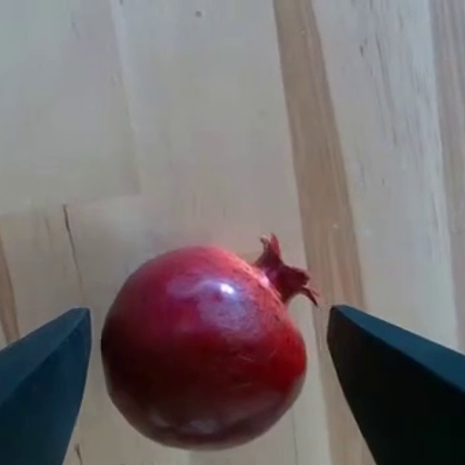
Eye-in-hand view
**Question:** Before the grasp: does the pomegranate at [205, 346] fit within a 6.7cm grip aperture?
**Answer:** Yes.

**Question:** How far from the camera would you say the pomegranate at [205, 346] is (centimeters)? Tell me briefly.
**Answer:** It's about 9.6cm away.

